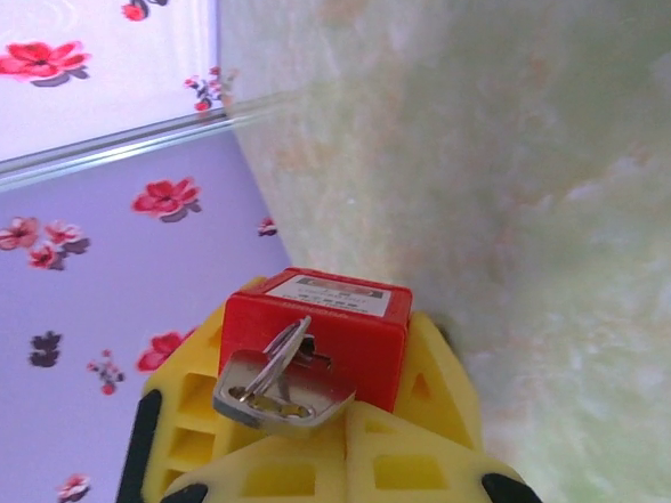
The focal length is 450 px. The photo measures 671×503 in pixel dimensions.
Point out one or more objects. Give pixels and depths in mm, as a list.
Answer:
- key [268, 386]: 79 mm
- red padlock [348, 323]: 88 mm

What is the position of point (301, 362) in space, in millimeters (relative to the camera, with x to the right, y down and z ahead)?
(-7, 22, 89)

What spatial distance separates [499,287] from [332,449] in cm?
22.2

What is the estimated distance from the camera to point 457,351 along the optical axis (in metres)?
0.34

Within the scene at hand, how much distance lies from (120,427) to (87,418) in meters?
0.05

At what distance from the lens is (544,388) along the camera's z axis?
26.4 cm

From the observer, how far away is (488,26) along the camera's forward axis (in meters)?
0.21

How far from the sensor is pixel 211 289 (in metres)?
0.77

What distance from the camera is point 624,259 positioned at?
189 millimetres

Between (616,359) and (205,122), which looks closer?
(616,359)

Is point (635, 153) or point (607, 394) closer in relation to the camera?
point (635, 153)

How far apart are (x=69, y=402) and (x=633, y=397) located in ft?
2.41

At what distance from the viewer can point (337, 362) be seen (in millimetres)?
89

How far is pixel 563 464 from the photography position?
27.2cm

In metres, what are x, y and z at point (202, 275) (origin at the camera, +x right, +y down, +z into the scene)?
(-0.232, 0.042, 0.772)

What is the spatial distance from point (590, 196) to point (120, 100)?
2.389 ft

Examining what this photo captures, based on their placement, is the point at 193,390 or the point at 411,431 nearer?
the point at 411,431

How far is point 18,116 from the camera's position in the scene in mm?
656
